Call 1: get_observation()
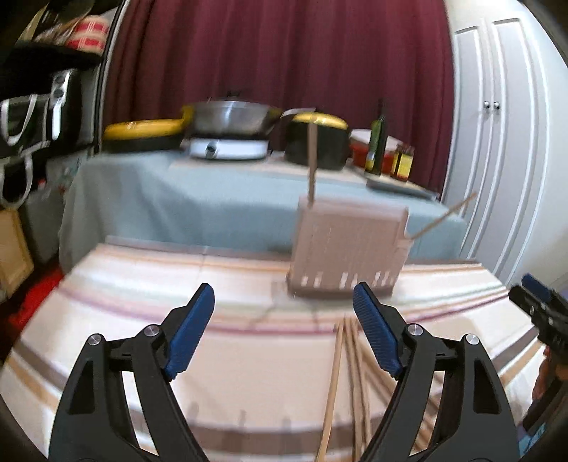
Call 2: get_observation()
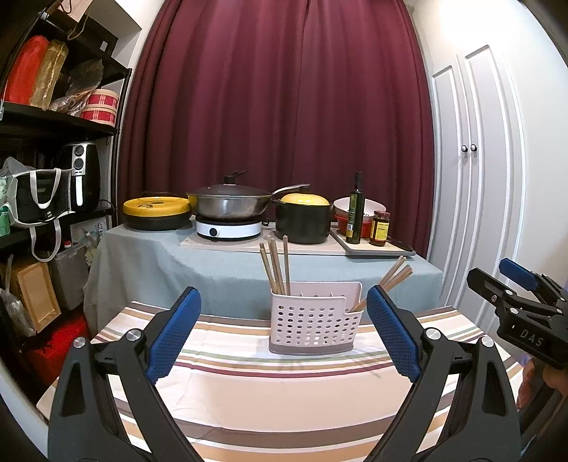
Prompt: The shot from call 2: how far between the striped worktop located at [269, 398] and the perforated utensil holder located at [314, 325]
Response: 6.5 inches.

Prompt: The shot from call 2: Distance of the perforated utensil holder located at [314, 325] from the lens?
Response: 15.5 inches.

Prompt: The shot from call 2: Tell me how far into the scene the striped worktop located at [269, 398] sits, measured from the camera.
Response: 11.4 inches.

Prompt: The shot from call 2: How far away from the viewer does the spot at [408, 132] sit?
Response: 37.3 inches.

